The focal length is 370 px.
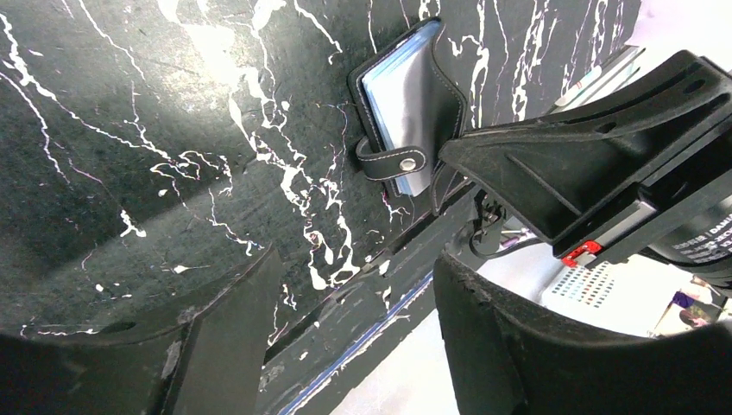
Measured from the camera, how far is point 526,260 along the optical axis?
1.836ft

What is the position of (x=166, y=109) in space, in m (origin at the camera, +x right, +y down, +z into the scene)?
(-0.080, -0.042, 0.154)

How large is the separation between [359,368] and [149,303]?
0.221 metres

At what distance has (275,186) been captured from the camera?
207 millimetres

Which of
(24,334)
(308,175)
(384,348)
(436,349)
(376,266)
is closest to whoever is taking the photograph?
(24,334)

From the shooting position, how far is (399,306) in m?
0.355

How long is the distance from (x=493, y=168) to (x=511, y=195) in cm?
2.0

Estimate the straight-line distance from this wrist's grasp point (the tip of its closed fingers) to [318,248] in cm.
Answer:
10.3

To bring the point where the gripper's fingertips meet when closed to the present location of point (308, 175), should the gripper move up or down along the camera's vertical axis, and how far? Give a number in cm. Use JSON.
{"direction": "up", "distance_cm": 3.8}

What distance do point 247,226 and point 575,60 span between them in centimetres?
39.4

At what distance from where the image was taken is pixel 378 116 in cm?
21.2

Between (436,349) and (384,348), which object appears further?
(436,349)

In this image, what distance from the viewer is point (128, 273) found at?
17.1 cm

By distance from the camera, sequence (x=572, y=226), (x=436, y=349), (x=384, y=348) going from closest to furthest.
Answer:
(x=572, y=226) → (x=384, y=348) → (x=436, y=349)

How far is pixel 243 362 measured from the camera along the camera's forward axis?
0.105m

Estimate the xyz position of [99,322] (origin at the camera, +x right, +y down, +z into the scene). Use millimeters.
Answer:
(-120, 52, 171)

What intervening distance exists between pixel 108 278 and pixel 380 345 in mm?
253

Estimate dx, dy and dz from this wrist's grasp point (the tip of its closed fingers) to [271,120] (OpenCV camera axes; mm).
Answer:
(-42, -63, 39)

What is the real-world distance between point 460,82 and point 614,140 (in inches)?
5.35

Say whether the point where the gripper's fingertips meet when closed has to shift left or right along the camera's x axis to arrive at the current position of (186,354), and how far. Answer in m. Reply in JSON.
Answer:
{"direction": "left", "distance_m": 0.031}

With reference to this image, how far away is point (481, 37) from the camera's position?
276mm

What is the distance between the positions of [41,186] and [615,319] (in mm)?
781

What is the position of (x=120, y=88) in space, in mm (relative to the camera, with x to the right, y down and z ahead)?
(-91, -47, 141)

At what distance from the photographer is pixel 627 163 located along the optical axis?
173 mm

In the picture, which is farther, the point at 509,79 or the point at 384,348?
the point at 384,348

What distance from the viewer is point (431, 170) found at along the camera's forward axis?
22.9 cm
